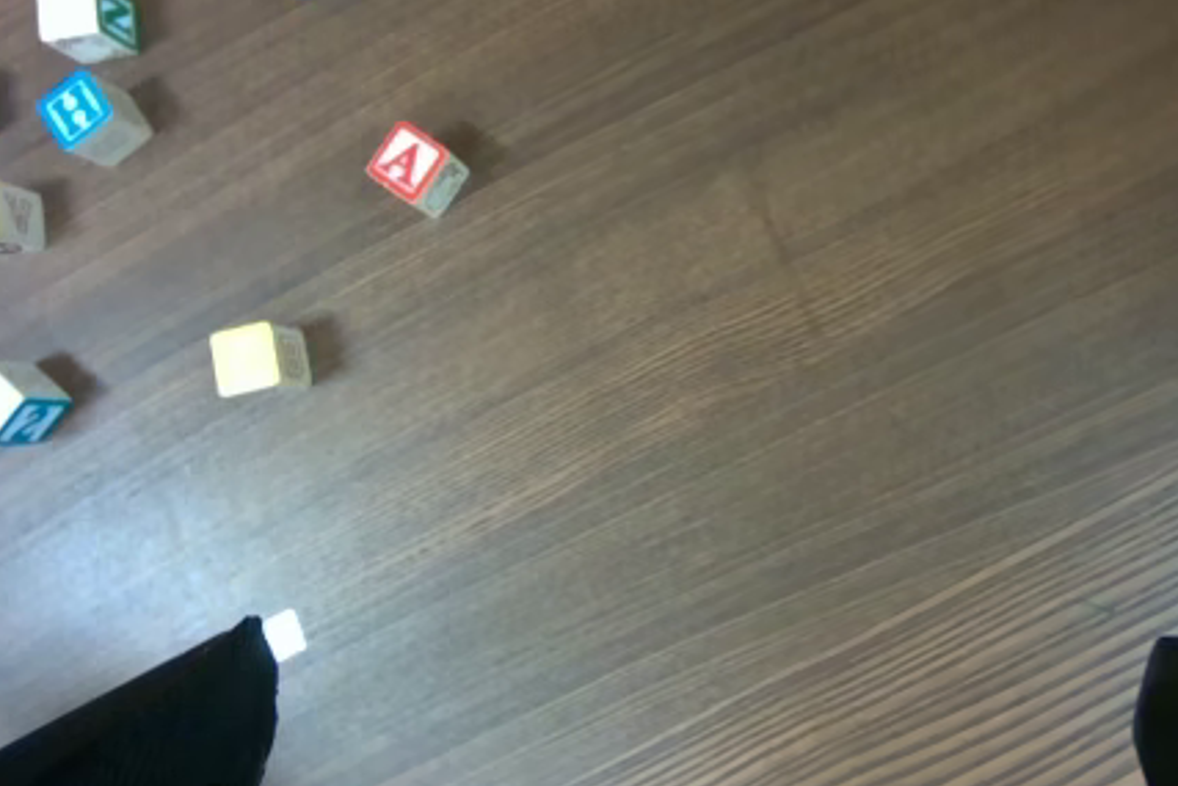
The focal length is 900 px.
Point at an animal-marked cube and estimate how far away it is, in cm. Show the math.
Position in the image: (92, 117)
Opposite edges: (59, 145), (128, 94)
Span in pixels = sqrt((128 - 59)**2 + (145 - 94)**2) = 86 px
Actual span ~ 4.0 cm
Distance = focal length * actual span / span in pixels = 900 * 4.0 / 86 = 41.9 cm
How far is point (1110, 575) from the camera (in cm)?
39.9
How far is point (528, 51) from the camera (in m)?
0.448
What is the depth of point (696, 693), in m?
0.408
